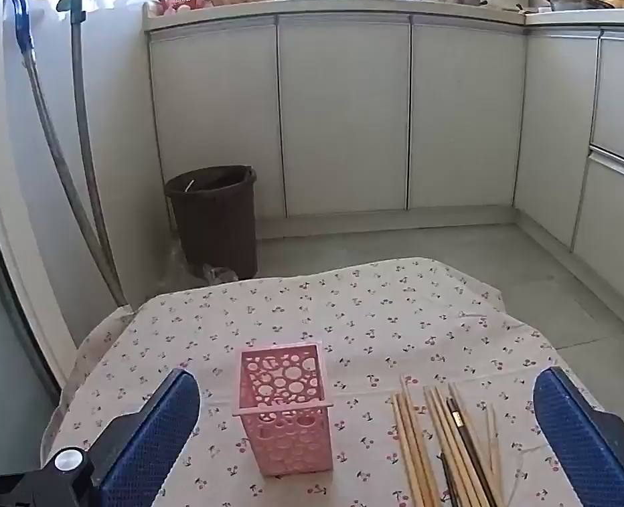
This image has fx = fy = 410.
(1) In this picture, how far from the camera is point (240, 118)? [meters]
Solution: 1.20 meters
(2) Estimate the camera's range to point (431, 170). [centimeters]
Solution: 129 centimeters
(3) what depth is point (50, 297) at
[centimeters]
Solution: 47 centimeters
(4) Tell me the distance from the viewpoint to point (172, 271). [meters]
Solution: 1.11 meters
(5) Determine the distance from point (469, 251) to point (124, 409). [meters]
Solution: 1.12 meters
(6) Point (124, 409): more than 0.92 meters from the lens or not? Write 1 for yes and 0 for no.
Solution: 0
